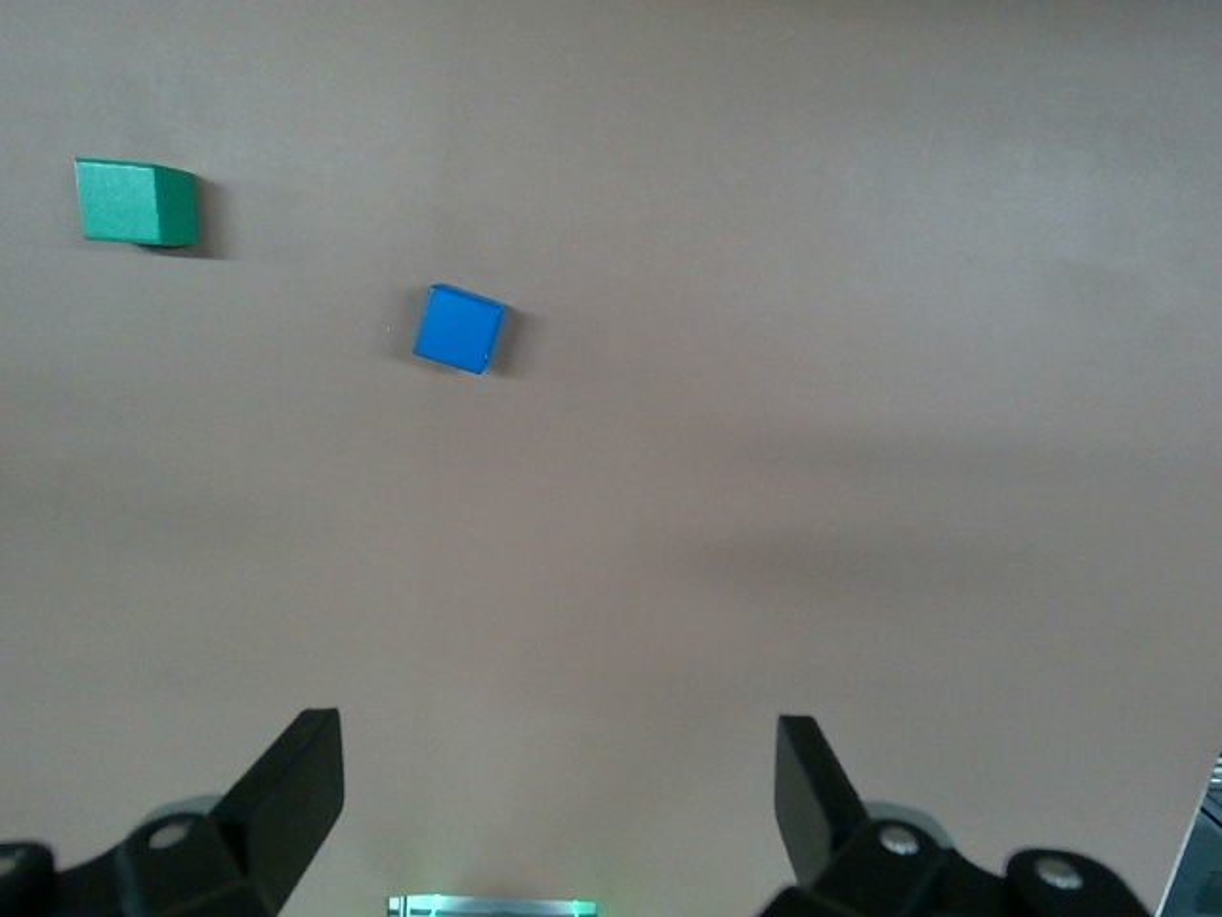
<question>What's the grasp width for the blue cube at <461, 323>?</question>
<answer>approx. 2.0 inches</answer>
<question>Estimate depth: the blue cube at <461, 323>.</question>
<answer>approx. 19.9 inches</answer>
